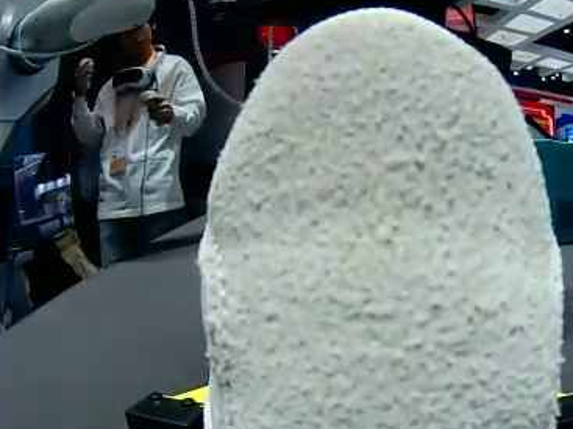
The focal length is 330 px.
Operator: Looking at this photo, what's the depth of the spot at (551, 334)?
Robot: 37 mm
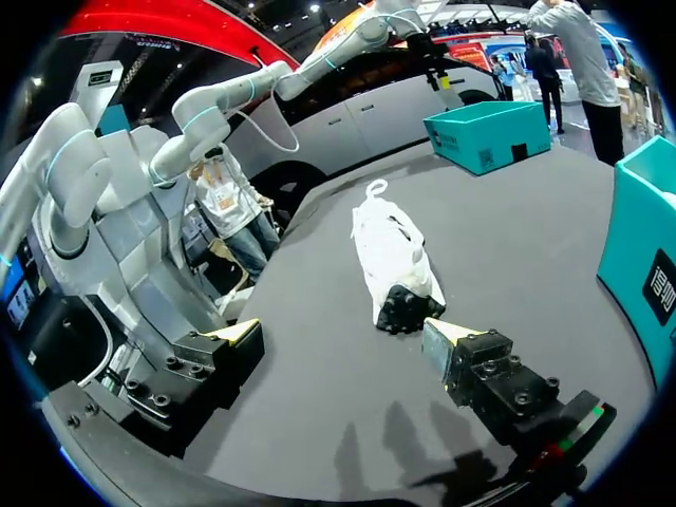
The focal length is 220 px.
Operator: Looking at this photo, what's the depth of the spot at (417, 255)?
Robot: 221 mm
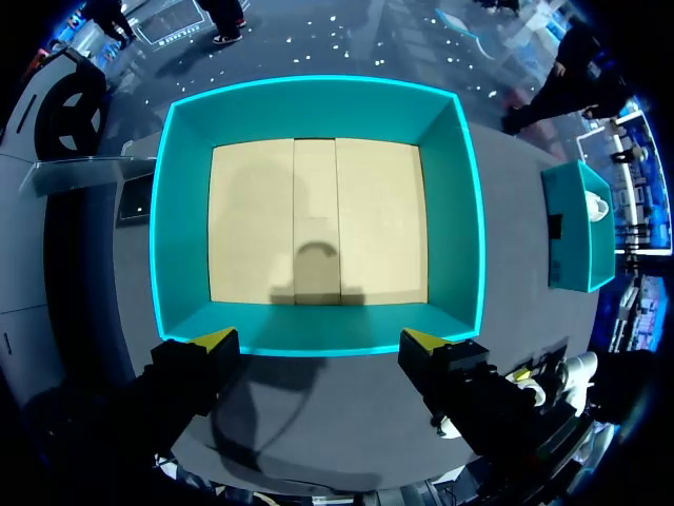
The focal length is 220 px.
Operator: Looking at this photo, what's the depth of the spot at (263, 356)?
Robot: 335 mm
